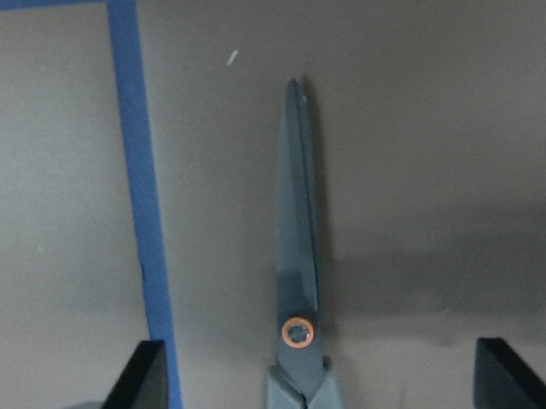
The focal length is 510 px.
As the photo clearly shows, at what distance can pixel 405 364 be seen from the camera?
0.172 m

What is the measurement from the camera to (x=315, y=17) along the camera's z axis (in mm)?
156

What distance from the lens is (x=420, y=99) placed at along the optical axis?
155 millimetres

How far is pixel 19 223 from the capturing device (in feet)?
0.613

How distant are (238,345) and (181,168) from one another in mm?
66

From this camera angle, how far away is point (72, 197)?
0.181 meters

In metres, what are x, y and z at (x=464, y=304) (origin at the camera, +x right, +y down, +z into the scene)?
(0.063, 0.033, 0.165)

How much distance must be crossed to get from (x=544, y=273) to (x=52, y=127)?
17.1cm

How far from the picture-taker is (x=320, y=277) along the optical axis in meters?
0.172

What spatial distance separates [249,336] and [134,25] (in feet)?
0.371

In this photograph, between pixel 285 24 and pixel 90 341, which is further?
pixel 90 341

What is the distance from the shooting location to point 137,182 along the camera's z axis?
0.578ft

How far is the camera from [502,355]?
0.122 m

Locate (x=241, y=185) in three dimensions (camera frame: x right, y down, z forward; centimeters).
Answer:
(-1.0, -0.6, 17.0)

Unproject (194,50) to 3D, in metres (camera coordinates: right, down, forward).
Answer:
(-0.025, -0.050, 0.164)

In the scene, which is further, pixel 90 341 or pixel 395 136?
pixel 90 341

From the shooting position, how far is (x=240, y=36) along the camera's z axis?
161 mm

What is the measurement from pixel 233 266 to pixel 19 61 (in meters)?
0.103

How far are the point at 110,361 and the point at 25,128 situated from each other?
0.299 feet

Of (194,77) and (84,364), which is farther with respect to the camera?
(84,364)
